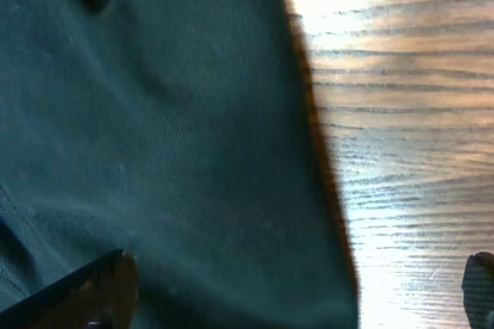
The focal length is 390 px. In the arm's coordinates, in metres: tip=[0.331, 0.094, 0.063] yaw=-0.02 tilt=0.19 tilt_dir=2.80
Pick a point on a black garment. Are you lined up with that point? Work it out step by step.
Black garment: at (116, 132)
Going straight down, the gripper lands at: (330, 153)
Error right in the image ≈ -0.081 m
Error up in the image ≈ 0.011 m
Image right, in the arm's axes = (cos(yaw), sin(yaw)) = (cos(-0.02), sin(-0.02)) = (1.000, -0.020)
Image up, in the arm's axes = (-sin(yaw), cos(yaw)) = (0.020, 1.000)
Move = error right · image right + error up · image up = -0.081 · (1.000, -0.020) + 0.011 · (0.020, 1.000) = (-0.081, 0.013) m
Target = tip + move = (0.331, 0.094) + (-0.081, 0.013) = (0.250, 0.107) m
Distance to move = √((-0.081)² + 0.013²) = 0.082 m
Lined up (within 0.02 m)? 0.082 ≥ 0.02, so no
